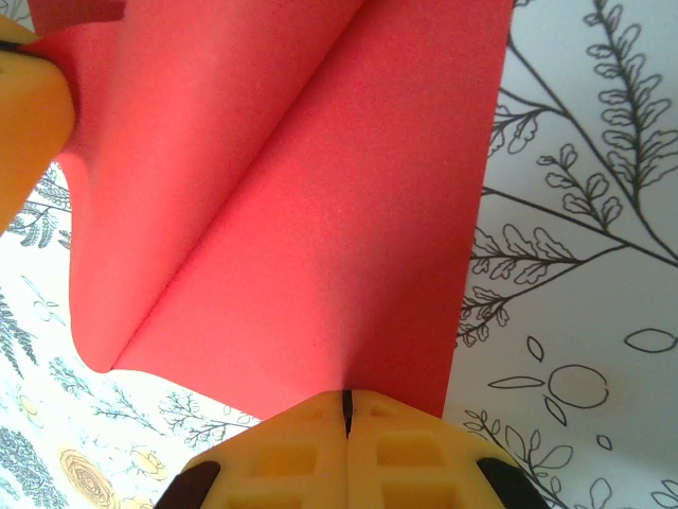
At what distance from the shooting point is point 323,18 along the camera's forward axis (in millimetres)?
60

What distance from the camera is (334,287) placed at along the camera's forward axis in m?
0.08

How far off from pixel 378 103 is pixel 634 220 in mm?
41

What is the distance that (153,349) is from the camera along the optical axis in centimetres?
11.6

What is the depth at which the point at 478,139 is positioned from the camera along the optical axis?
0.204 ft

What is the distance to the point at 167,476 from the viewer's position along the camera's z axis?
146 millimetres

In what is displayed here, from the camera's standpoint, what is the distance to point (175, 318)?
10.7 cm

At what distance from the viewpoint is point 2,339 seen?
16.4 cm

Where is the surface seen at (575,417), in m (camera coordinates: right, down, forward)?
(0.041, 0.029, 0.072)

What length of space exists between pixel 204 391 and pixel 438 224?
0.273 ft

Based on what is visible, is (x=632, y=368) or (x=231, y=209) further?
(x=231, y=209)

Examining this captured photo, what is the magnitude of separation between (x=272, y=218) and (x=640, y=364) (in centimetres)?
6.8

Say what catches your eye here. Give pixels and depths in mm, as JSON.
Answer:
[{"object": "paper", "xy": [297, 212], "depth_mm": 79}]

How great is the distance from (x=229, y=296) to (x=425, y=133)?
0.06 metres

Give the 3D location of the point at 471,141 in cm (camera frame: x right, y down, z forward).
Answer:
(2.0, -1.7, 6.3)

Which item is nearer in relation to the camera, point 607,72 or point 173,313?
point 607,72

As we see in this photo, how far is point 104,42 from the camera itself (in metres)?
0.07

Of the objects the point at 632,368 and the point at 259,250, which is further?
the point at 259,250
